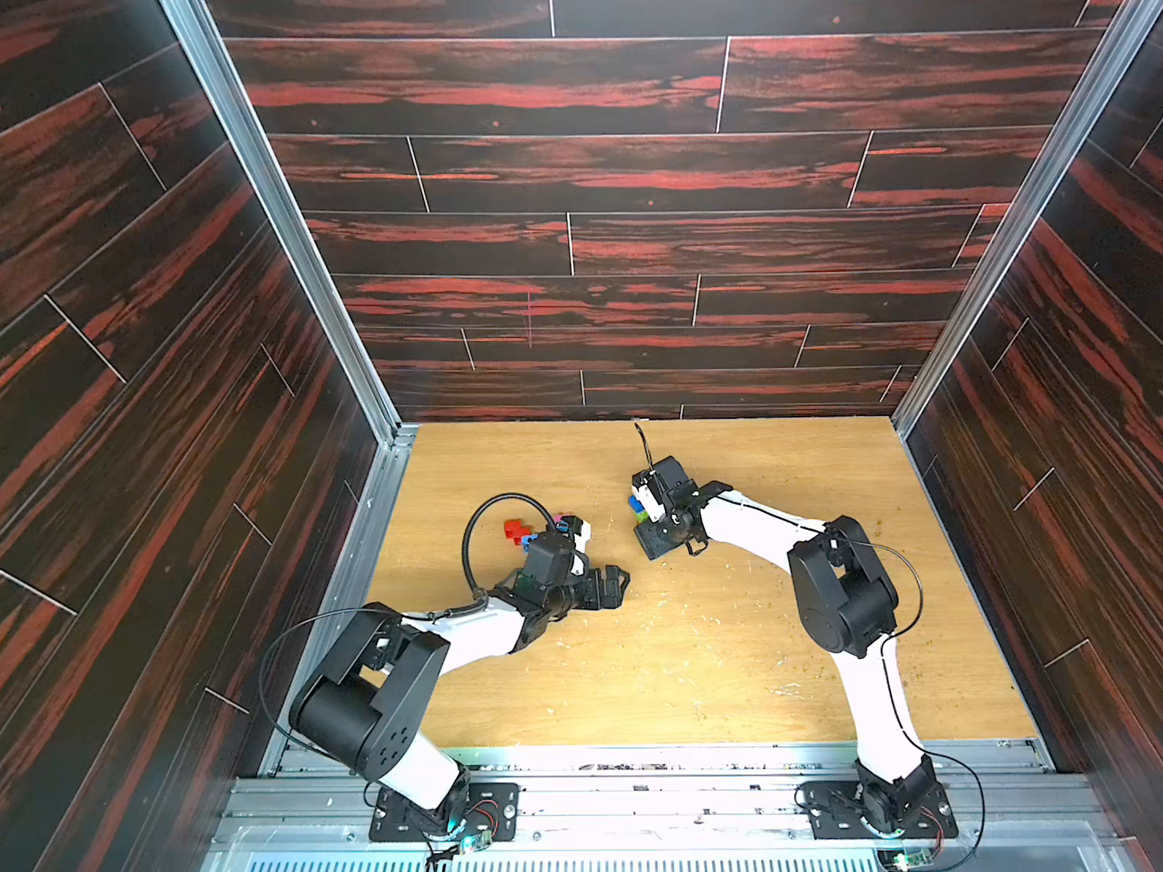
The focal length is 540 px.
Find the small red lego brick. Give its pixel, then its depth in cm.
(512, 527), 104.5 cm
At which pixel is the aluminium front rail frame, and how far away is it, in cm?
(584, 807), 76.5 cm
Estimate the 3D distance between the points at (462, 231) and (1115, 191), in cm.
95.1
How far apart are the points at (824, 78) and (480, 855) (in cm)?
114.0
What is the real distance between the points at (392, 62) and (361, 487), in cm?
78.0
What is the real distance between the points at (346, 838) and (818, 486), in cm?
100.3
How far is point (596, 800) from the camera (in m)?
0.775
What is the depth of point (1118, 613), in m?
0.715
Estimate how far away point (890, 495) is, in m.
1.118
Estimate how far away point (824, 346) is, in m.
1.090
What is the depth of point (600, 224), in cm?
87.9
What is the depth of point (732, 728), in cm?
83.0
